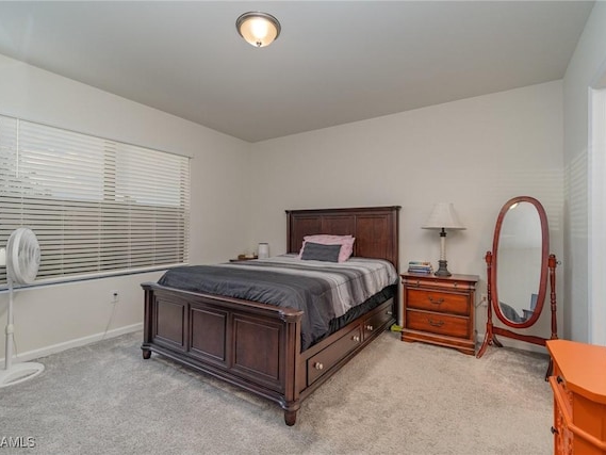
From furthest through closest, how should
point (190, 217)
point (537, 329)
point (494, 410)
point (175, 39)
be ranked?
point (190, 217) → point (537, 329) → point (175, 39) → point (494, 410)

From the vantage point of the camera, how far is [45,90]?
2.79m

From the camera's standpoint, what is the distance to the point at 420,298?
311 centimetres

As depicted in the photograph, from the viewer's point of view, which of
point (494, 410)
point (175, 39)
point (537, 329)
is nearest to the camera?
point (494, 410)

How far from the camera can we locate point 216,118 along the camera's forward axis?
3976 mm

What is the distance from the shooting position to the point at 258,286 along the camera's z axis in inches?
82.4

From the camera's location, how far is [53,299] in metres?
2.84

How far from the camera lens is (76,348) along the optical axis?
2.92m

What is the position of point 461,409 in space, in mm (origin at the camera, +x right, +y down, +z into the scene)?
(1045, 1200, 1962)

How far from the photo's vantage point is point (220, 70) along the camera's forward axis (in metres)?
2.76

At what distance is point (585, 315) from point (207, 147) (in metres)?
4.47

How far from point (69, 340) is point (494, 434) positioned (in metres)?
3.62

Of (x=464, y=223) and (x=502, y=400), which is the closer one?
(x=502, y=400)

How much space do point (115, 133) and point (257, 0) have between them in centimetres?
230

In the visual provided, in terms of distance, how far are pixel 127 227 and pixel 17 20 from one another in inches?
77.7

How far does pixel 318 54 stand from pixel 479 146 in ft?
6.70

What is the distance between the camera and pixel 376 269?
3.15m

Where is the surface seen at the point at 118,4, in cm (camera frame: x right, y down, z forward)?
(-122, -147, 196)

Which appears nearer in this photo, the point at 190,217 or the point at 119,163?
the point at 119,163

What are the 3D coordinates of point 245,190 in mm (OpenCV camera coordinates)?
(-982, -635, 5068)

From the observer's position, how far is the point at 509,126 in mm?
3118

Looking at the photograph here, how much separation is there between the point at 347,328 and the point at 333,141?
108 inches
